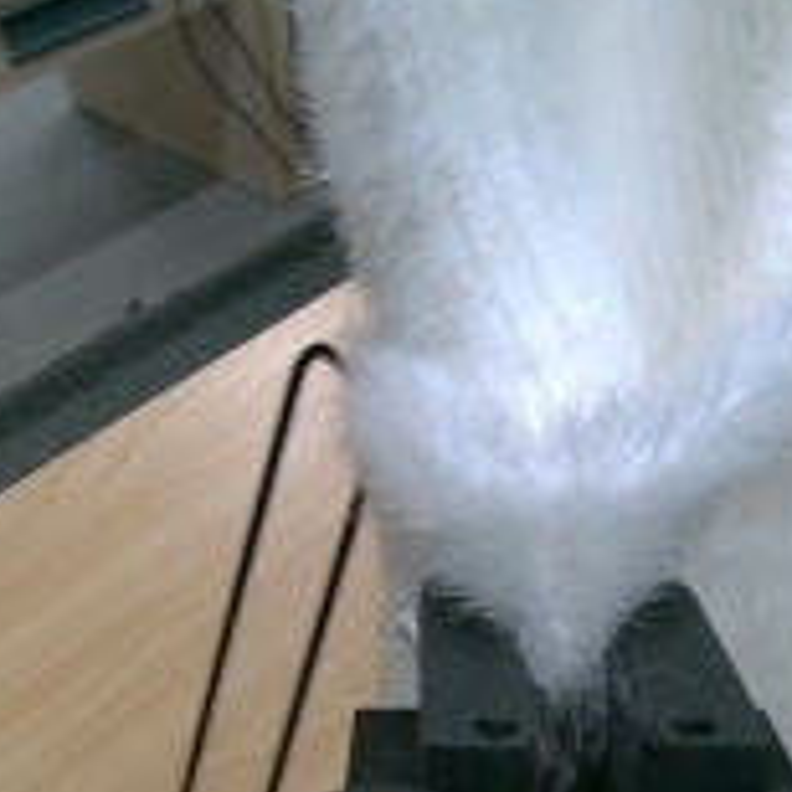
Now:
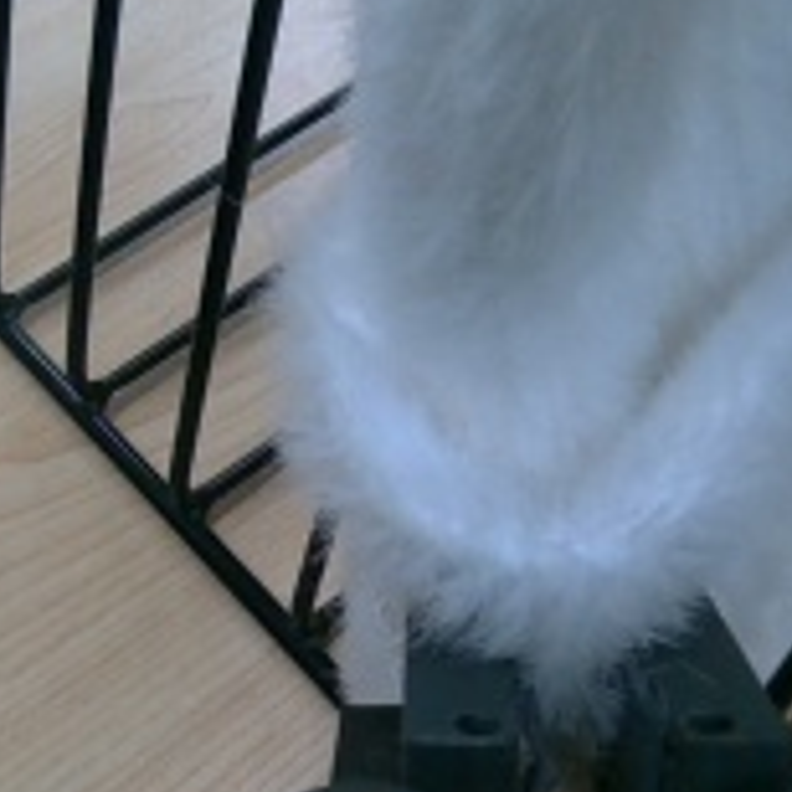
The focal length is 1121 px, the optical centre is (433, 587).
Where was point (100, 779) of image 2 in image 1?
out of view
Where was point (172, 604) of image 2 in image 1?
out of view
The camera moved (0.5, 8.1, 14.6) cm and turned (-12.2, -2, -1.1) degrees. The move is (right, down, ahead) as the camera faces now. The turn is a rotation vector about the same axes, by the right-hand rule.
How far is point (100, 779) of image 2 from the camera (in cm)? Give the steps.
In image 1: out of view, so can't triangulate
Estimated depth ~ 16.8 cm
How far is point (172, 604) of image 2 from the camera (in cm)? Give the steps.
In image 1: out of view, so can't triangulate
Estimated depth ~ 18.1 cm
